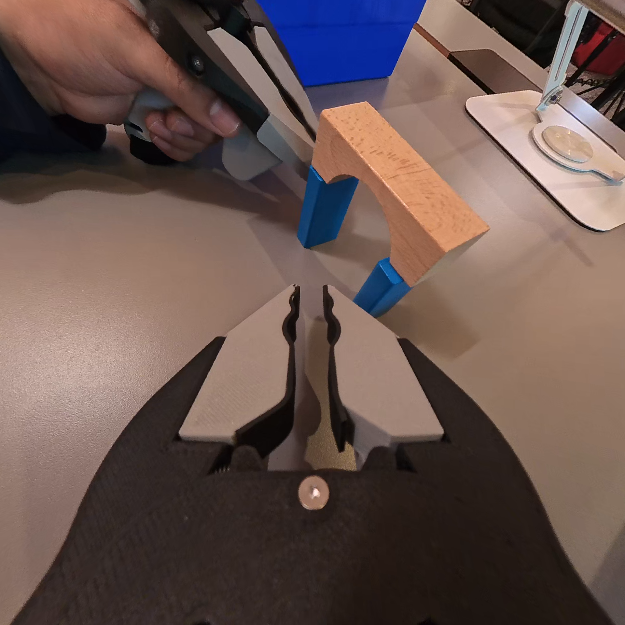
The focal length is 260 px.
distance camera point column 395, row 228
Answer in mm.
~117 mm
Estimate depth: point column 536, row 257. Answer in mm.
~240 mm
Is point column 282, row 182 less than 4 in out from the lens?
nope
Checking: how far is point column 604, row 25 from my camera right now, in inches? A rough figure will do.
~72 in
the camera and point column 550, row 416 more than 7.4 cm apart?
yep
